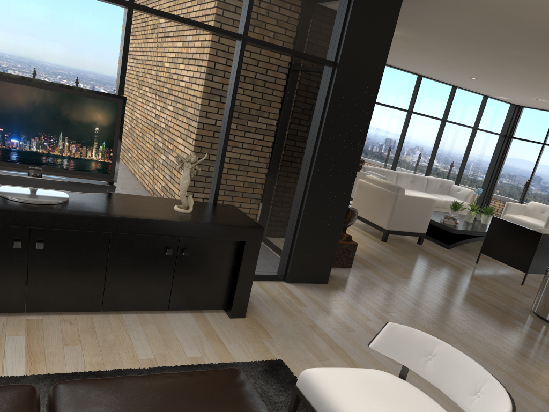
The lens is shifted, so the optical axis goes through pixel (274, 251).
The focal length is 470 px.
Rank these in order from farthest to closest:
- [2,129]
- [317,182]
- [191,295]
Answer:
[317,182]
[191,295]
[2,129]

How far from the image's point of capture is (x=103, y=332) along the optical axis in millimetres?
3048

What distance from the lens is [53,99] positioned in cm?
285

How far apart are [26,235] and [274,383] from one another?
1747 mm

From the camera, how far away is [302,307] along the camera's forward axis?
4132mm

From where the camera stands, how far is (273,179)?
4.25 meters

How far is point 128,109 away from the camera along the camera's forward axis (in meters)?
3.51

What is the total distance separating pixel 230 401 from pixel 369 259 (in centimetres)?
442

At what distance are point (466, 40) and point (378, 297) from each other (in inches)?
124

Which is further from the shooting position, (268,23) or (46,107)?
(268,23)

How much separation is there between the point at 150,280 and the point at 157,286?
7 centimetres

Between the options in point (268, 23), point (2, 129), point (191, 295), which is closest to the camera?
point (2, 129)

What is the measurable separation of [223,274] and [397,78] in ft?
23.5

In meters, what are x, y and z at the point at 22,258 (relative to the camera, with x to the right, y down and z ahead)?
(-1.54, 0.05, 2.89)

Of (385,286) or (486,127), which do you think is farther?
(486,127)

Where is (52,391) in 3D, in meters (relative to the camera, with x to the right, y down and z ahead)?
(-0.84, 0.53, 1.78)

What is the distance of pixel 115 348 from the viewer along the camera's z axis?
9.51 ft

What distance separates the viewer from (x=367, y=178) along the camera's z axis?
7630mm

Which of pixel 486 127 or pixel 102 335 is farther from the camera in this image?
pixel 486 127

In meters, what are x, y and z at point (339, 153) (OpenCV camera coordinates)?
(0.59, -0.89, 4.33)

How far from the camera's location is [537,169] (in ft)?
35.1

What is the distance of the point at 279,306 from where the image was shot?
13.2ft

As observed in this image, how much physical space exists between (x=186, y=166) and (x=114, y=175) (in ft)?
1.59
